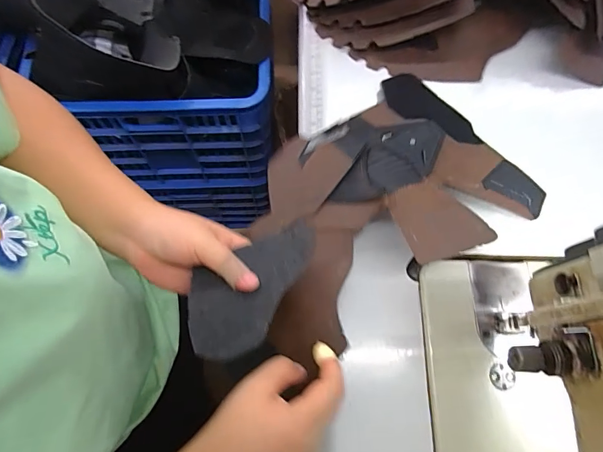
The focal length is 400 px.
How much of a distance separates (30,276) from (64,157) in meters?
0.132

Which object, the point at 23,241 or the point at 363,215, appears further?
the point at 363,215

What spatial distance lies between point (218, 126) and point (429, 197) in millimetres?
447

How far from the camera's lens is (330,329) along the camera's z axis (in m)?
0.346

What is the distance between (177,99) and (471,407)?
579mm

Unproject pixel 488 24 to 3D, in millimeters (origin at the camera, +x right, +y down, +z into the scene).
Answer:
(237, -256, 504)

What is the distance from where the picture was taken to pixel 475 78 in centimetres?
49.8

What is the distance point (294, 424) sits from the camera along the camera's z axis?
290mm

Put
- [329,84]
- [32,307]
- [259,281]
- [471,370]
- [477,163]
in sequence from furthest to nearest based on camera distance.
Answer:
[329,84]
[477,163]
[471,370]
[259,281]
[32,307]

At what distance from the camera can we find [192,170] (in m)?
0.831

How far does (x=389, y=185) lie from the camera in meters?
0.415

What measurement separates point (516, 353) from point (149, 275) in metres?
0.296

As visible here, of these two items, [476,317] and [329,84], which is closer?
[476,317]

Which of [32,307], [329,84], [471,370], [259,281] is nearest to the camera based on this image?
[32,307]

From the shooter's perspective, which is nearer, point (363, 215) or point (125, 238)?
point (125, 238)

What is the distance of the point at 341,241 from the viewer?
0.398 meters

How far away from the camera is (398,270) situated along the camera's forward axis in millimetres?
413

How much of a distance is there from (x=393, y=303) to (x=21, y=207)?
324mm

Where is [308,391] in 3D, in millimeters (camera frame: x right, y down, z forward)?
(5, 126, 301)

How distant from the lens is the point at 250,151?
782 millimetres

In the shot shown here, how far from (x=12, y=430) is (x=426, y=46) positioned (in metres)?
0.534

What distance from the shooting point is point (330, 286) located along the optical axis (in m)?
0.367

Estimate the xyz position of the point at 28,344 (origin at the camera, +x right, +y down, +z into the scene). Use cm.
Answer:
(-16.9, 7.3, 24.6)
